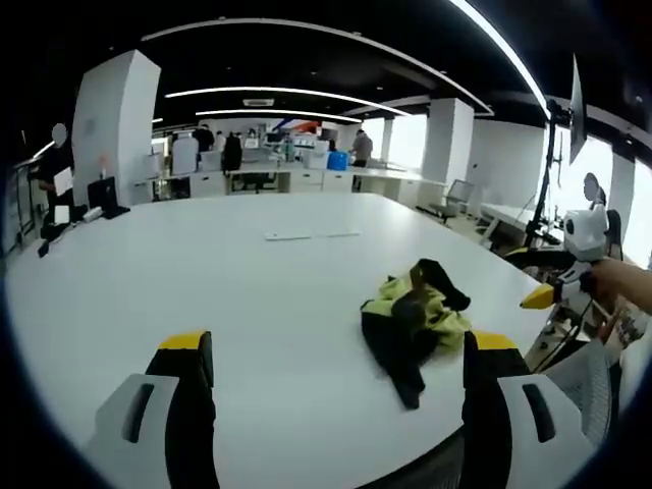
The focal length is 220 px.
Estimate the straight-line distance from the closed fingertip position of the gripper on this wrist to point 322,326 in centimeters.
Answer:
20.5

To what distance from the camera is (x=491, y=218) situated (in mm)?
2005

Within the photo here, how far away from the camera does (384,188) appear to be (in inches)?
131.99

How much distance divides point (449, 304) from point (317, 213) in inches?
24.75

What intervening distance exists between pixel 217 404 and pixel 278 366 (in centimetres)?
9.7

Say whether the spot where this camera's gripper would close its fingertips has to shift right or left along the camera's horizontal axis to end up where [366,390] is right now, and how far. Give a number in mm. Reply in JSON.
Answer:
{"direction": "right", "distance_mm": 40}

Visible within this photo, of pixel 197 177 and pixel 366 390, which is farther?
pixel 197 177

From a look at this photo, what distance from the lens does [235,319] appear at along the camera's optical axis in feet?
0.977

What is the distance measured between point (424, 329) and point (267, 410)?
0.228 metres

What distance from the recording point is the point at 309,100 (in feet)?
17.905

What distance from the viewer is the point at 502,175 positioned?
3494 mm

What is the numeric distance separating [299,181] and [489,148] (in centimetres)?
436.5

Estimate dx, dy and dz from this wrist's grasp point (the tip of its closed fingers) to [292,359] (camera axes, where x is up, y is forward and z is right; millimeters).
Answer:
(-102, 125, -53)

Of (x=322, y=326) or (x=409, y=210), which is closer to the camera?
(x=322, y=326)

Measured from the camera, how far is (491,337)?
3.05 inches

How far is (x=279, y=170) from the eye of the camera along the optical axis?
7.573 feet

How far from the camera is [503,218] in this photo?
5.457 ft

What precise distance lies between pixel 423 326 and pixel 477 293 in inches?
9.85

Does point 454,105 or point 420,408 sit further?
point 454,105

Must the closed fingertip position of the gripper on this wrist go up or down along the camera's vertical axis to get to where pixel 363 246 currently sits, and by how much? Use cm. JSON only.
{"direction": "up", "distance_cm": 4.0}

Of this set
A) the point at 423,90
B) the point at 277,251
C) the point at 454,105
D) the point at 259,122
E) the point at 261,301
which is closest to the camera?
the point at 261,301

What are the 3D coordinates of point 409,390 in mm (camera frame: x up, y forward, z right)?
(-182, 208, 90)

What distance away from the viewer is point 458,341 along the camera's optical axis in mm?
257

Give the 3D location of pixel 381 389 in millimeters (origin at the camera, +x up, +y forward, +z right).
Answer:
(-180, 214, 56)

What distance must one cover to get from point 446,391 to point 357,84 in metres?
5.373

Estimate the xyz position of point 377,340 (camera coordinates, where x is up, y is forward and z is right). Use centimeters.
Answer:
(-13.8, 27.8, 5.9)

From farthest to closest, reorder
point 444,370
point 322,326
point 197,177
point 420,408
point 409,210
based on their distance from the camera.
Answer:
point 197,177, point 409,210, point 322,326, point 444,370, point 420,408
